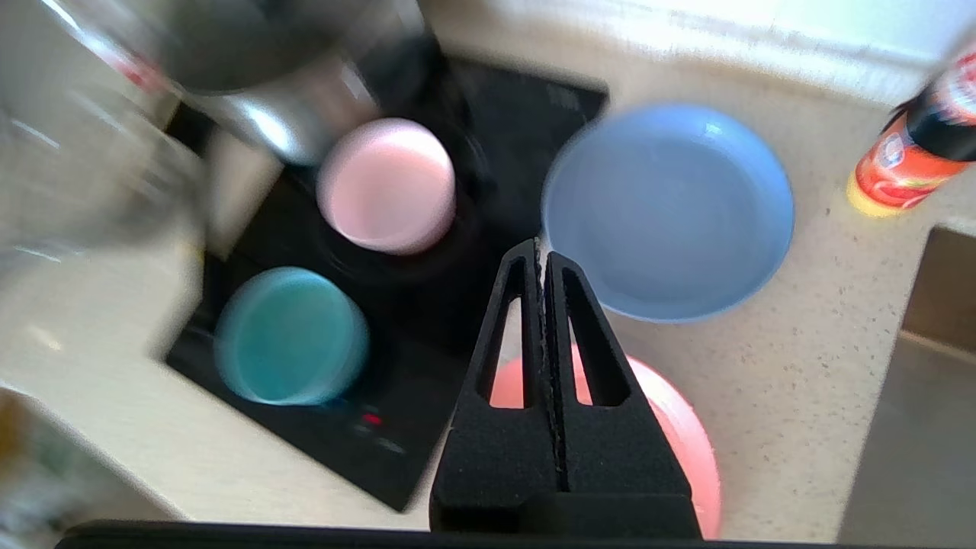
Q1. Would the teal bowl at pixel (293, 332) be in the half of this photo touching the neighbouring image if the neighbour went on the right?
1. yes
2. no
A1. 2. no

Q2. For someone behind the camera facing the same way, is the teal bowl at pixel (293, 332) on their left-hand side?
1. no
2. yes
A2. 2. yes

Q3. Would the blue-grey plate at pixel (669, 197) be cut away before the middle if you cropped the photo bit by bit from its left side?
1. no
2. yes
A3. 1. no

